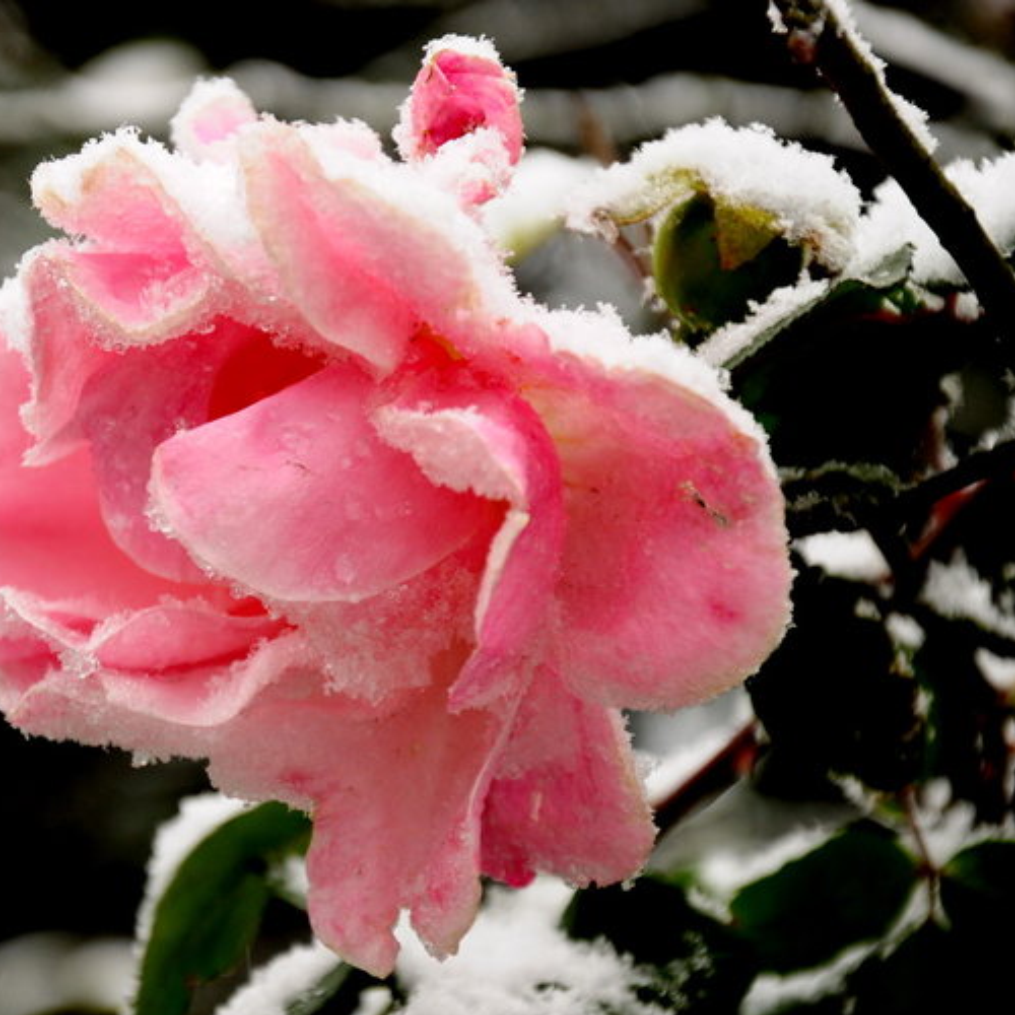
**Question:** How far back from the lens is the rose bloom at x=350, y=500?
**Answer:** approx. 8.3 inches

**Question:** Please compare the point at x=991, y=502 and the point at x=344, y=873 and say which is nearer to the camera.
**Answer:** the point at x=344, y=873

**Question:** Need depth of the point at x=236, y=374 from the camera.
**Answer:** approx. 9.1 inches

